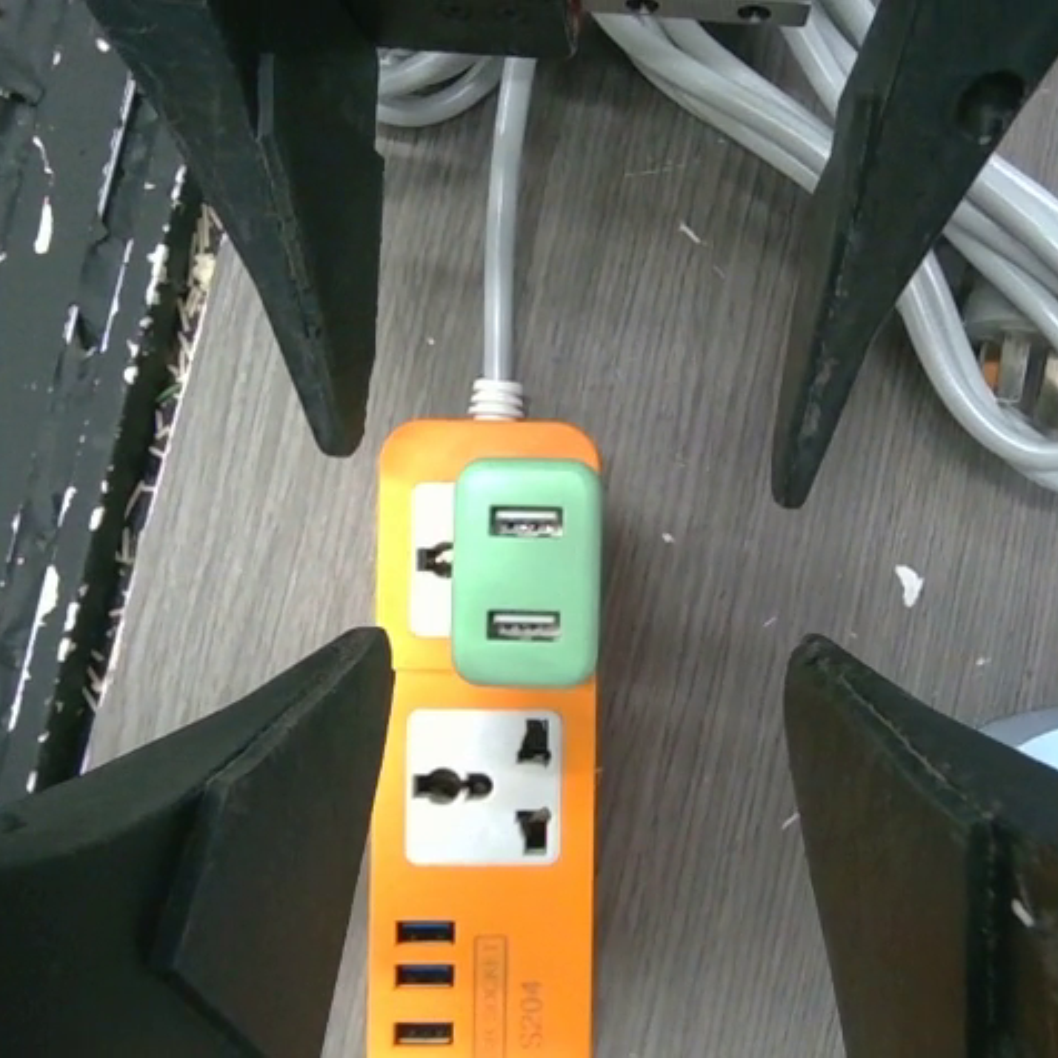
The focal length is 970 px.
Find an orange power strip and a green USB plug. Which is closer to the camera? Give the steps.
Orange power strip: pixel (483, 819), depth ≈ 20.8 cm
Green USB plug: pixel (530, 525), depth ≈ 16.5 cm
Compare the depths: 16.5 < 20.8
Closer: green USB plug
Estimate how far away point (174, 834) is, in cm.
7.6
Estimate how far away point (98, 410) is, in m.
0.238
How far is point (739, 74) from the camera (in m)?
0.220
